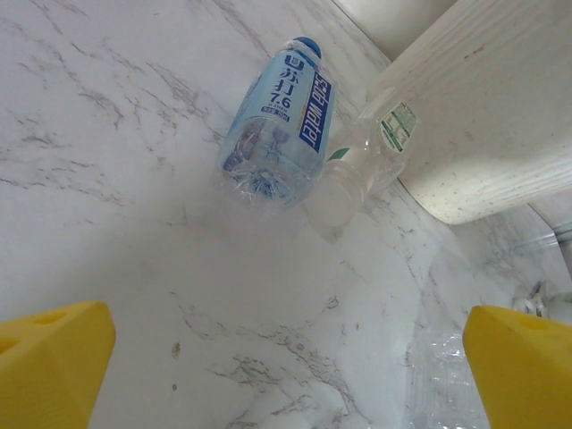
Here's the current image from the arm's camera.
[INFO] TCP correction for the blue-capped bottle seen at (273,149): Left: 0.4 in; up: 0.4 in.
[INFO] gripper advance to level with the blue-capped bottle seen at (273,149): 4.4 in.
